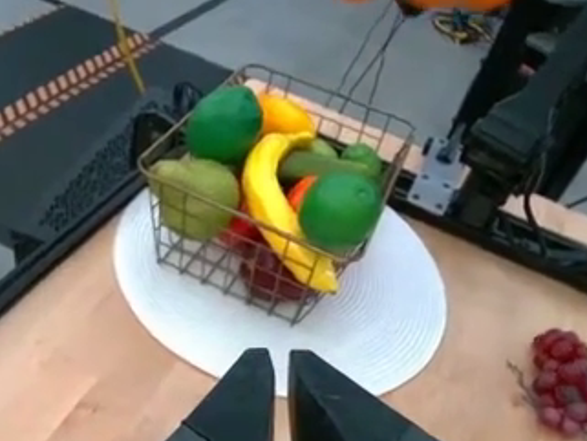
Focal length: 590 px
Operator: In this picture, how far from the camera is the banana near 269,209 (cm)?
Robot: 55.6 cm.
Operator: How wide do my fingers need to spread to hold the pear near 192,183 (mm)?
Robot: 81 mm.
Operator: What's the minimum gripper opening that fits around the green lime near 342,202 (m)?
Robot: 0.060 m.
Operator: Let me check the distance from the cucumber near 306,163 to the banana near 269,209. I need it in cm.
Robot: 10.0 cm.
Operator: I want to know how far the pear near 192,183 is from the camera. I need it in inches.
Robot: 21.5 in.
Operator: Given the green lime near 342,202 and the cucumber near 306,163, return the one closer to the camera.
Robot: The green lime.
